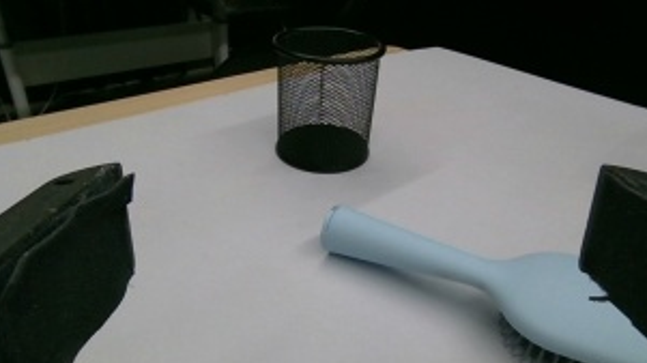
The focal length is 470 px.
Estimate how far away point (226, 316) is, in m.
0.25
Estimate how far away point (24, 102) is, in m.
1.50
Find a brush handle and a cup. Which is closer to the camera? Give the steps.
Brush handle: at (360, 237), depth ≈ 28.0 cm
Cup: at (332, 93), depth ≈ 35.2 cm
Comparison: 28.0 < 35.2
Answer: brush handle
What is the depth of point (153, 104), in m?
0.54
